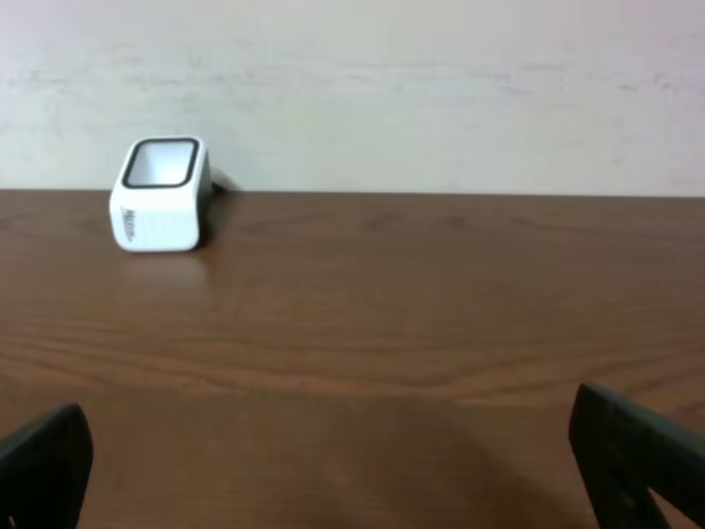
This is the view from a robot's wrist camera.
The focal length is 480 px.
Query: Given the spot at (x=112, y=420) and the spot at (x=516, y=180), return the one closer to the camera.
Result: spot at (x=112, y=420)
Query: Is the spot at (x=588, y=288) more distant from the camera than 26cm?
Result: Yes.
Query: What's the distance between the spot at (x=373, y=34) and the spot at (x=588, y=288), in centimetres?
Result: 33.1
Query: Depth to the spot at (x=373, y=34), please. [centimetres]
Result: 50.4
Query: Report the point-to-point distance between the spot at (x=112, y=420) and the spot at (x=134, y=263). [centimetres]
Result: 20.4
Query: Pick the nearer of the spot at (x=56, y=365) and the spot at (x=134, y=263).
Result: spot at (x=56, y=365)
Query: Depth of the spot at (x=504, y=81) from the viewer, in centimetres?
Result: 52.8
